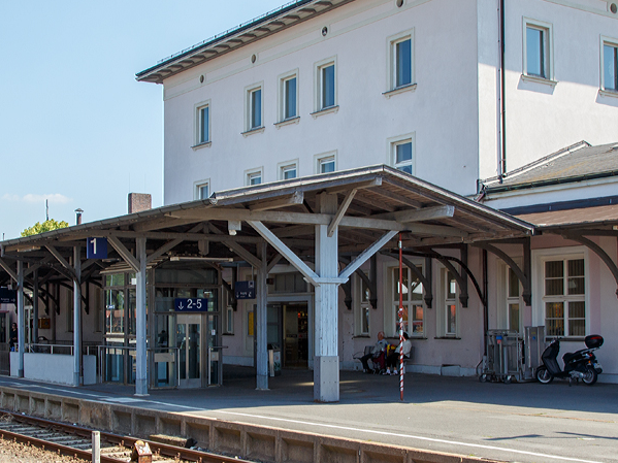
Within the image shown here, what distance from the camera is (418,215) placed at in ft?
60.0

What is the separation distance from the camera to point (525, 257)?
2293 cm

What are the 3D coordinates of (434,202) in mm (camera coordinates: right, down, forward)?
(2441, -553, 18005)

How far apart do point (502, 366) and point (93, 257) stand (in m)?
10.3

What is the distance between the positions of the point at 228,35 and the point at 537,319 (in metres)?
16.4

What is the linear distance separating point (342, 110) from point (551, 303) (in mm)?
10361

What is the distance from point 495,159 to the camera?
25.3m

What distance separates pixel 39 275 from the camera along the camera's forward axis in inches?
1298

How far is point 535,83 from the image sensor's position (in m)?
26.4

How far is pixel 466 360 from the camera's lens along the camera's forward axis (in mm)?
24759

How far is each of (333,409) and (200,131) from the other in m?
21.9

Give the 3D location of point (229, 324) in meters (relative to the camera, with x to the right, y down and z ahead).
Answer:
(-3.14, 3.66, 35.86)

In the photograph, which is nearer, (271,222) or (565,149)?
(271,222)

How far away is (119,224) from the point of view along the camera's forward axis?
19047 mm

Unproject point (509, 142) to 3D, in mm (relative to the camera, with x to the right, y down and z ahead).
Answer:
(5489, -2423, 25636)

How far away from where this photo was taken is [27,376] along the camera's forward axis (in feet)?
87.1

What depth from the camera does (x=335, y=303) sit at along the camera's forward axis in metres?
18.4

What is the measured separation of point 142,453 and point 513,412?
8.65 metres

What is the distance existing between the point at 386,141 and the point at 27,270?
12.0 m

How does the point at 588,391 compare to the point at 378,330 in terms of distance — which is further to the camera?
the point at 378,330

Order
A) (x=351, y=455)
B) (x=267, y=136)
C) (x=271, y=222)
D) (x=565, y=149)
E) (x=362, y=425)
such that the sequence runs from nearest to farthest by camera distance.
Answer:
1. (x=351, y=455)
2. (x=362, y=425)
3. (x=271, y=222)
4. (x=565, y=149)
5. (x=267, y=136)

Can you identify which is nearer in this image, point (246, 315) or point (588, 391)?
point (588, 391)

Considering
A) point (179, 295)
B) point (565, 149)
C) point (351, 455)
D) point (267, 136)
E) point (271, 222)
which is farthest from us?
point (267, 136)
